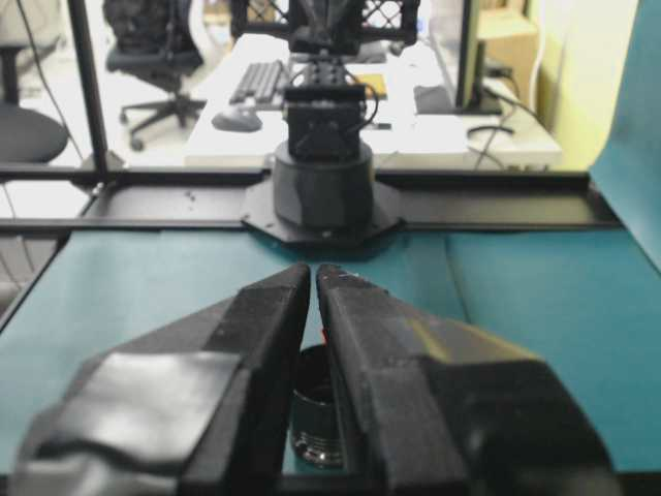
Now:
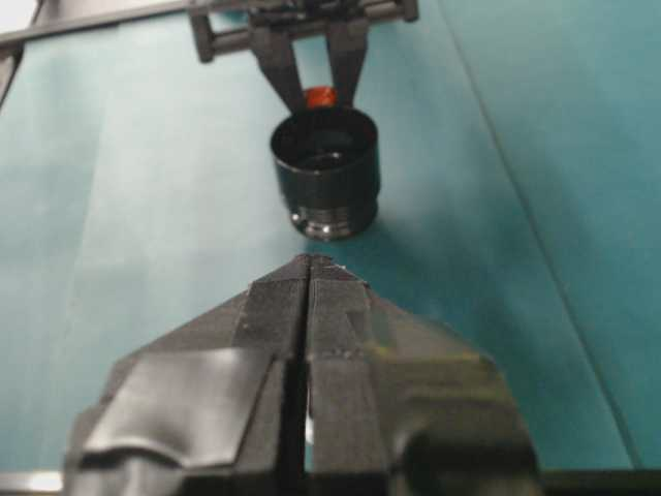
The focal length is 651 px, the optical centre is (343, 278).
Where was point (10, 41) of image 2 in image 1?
[60, 227]
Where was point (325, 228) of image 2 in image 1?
[326, 454]
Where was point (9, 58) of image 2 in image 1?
[55, 241]
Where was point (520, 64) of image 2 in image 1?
[519, 329]
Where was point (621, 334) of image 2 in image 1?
out of view
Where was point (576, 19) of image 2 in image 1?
[571, 298]
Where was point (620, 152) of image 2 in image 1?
[607, 425]
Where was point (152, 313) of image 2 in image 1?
out of view
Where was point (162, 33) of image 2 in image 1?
[199, 245]
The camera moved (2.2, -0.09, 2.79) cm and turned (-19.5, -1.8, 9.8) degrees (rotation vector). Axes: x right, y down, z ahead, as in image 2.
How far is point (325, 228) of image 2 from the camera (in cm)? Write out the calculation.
Same point in image 1: (326, 454)
Lens distortion: small
With the camera's turn undone = (326, 454) rotated by (19.5, 1.8, -9.8) degrees = (357, 228)
Disparity in x = 357 - 325 = 32 px
Pixels from centre = 357 - 343 = 14 px
Depth = (focal length * move right - pixels from centre * move ahead) / disparity = (651 * 2.2 - 14 * 2.79) / 32 = (1432.2 - 39.06) / 32 = 1393.14 / 32 = 43.5 cm
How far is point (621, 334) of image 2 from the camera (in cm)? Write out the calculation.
Same point in image 1: out of view, so can't triangulate
Estimated depth: about 39.7 cm
